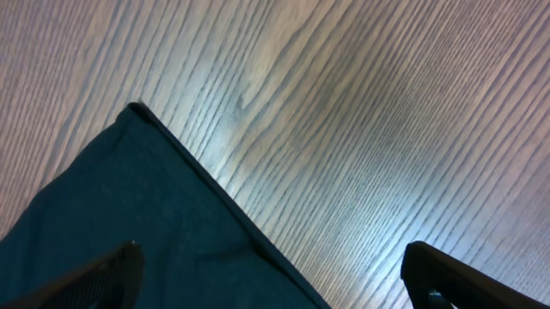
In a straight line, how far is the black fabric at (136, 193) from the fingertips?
0.178 m

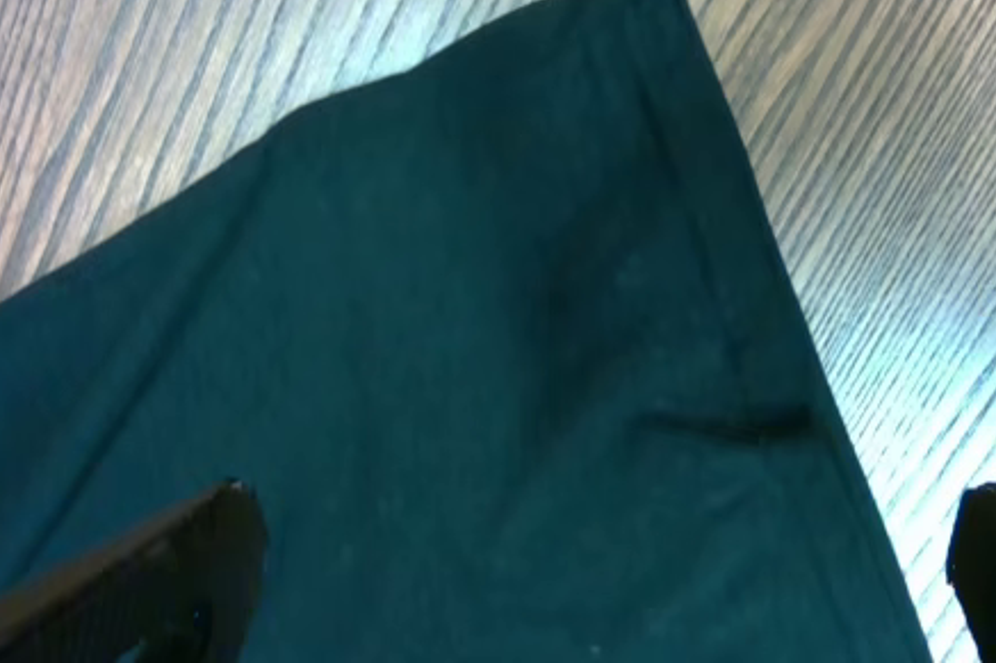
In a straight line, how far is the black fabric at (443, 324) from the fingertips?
0.143 m

